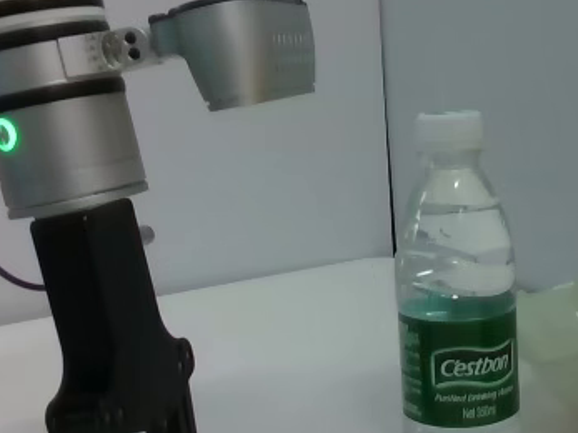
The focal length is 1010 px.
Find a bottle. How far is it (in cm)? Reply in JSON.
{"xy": [455, 273], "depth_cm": 47.2}
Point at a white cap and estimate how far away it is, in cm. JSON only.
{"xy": [448, 130], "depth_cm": 47.2}
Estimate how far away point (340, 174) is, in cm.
99.9
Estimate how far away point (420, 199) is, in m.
0.49
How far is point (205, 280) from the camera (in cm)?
94.1
